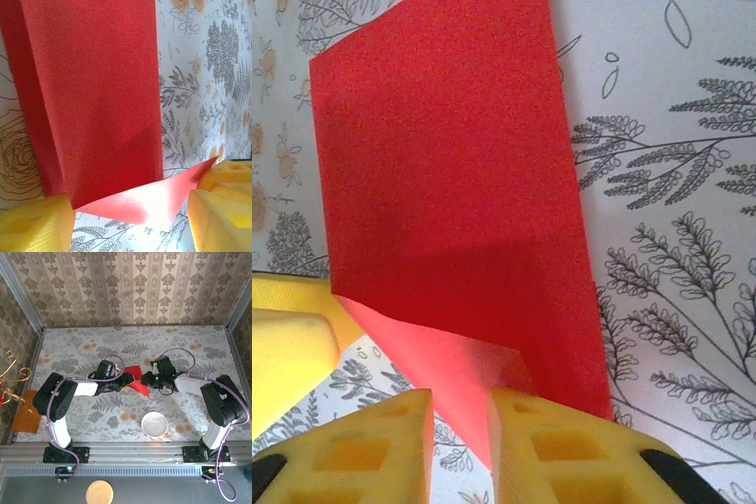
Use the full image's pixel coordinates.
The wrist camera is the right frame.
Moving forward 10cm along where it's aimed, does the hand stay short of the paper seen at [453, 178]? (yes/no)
No.
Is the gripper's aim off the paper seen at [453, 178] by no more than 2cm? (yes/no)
No.
